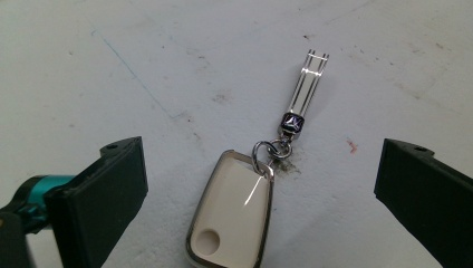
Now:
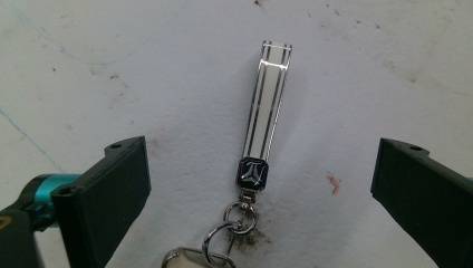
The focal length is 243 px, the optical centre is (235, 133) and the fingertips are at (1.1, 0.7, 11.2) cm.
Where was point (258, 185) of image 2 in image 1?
[295, 130]
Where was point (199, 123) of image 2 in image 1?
[256, 92]
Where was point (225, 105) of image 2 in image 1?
[276, 86]
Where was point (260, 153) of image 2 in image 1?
[299, 112]
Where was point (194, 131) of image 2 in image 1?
[252, 96]
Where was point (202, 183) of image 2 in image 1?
[253, 126]
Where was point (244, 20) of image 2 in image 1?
[295, 44]
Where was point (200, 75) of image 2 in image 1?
[260, 67]
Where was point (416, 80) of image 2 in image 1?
[420, 98]
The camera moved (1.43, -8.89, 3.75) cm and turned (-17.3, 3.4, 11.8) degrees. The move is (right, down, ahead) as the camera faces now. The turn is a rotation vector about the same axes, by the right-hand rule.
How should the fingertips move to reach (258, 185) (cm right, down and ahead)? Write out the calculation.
Match in image 1: (295, 130)
Lens distortion: small
Corrected for the turn = (295, 130) rotated by (17.3, -3.4, -11.8) degrees = (273, 43)
Shift in y = 43 - 185 = -142 px
Pixels from centre = 43 - 133 = -90 px
Depth = (focal length × move down - pixels from centre × move ahead) / shift = (243 × (-8.89) - (-90) × 3.75) / (-142) = (-2160.27 - (-337.5)) / (-142) = -1822.77 / (-142) = 12.8 cm
Right of the camera = (x - centre x) × depth / focal length = (258 - 235) × 12.8 / 243 = 1.2 cm
Down from the camera = (y - centre y) × depth / focal length = (185 - 133) × 12.8 / 243 = 2.7 cm
Offset = (right, down, depth) - fingertips = (1.2, 2.7, 12.8) - (1.1, 0.7, 11.2) = (0.1, 2.0, 1.6) cm
Between the fingers? no
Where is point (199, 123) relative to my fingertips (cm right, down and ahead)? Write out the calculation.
Match in image 1: (256, 92)
Lens distortion: small
Corrected for the turn = (256, 92) rotated by (17.3, -3.4, -11.8) degrees = (225, 8)
Shift in y = 8 - 123 = -115 px
Pixels from centre = 8 - 133 = -125 px
Depth = (focal length × move down - pixels from centre × move ahead) / shift = (243 × (-8.89) - (-125) × 3.75) / (-115) = (-2160.27 - (-468.75)) / (-115) = -1691.52 / (-115) = 14.7 cm
Right of the camera = (x - centre x) × depth / focal length = (199 - 235) × 14.7 / 243 = -2.2 cm
Down from the camera = (y - centre y) × depth / focal length = (123 - 133) × 14.7 / 243 = -0.6 cm
Offset = (right, down, depth) - fingertips = (-2.2, -0.6, 14.7) - (1.1, 0.7, 11.2) = (-3.3, -1.3, 3.5) cm
Between the fingers? no
